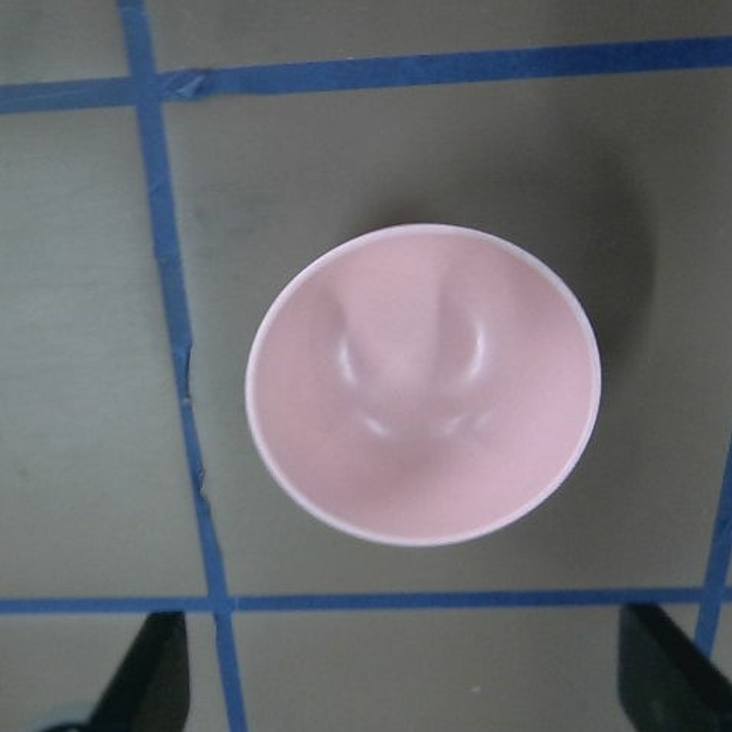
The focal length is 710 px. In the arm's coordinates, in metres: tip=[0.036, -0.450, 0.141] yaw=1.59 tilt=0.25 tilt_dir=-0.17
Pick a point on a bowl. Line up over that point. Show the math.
Bowl: pixel (423, 377)
Going straight down, the gripper lands at: (391, 389)
Gap right in the picture ≈ 0.013 m
Gap up in the picture ≈ 0.005 m
Picture right, in the arm's axes = (cos(yaw), sin(yaw)) = (cos(1.59), sin(1.59)) = (-0.019, 1.000)
Picture up, in the arm's axes = (-sin(yaw), cos(yaw)) = (-1.000, -0.019)
Move = gap right × picture right + gap up × picture up = 0.013 × (-0.019, 1.000) + 0.005 × (-1.000, -0.019) = (-0.005, 0.013) m
New position = tip + move = (0.036, -0.450) + (-0.005, 0.013) = (0.031, -0.437) m
Length of the move = √((-0.005)² + 0.013²) = 0.014 m
Lined up before moving (within 0.02 m)? 0.014 < 0.02, so yes
